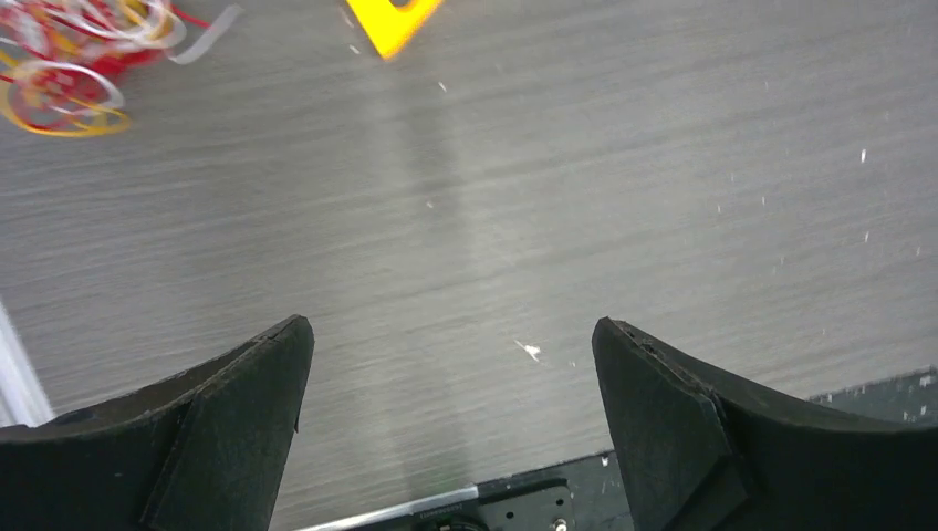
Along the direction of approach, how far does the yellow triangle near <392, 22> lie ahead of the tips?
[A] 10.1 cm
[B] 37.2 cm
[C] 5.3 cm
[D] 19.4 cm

D

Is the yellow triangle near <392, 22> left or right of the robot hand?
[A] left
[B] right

A

